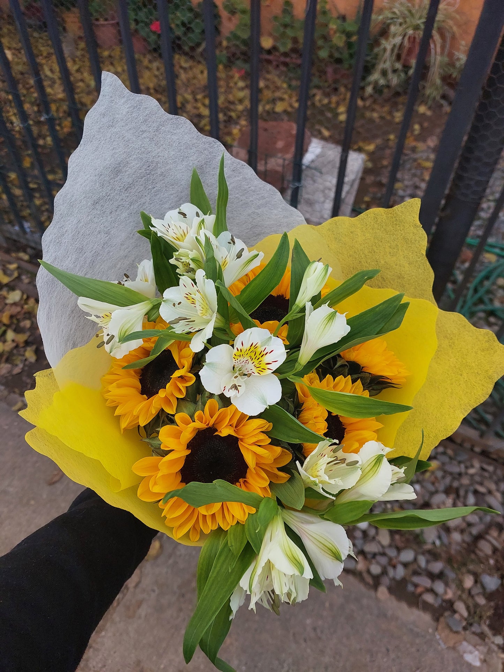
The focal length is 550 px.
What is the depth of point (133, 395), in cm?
41.8
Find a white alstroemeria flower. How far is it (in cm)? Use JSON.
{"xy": [275, 571], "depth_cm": 36.0}
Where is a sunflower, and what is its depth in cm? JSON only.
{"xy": [211, 462], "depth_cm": 40.1}
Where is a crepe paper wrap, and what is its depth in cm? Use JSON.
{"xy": [128, 187], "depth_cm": 44.8}
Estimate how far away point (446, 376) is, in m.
0.45
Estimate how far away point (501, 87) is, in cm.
57.7
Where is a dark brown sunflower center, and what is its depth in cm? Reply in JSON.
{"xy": [213, 459], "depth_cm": 40.1}
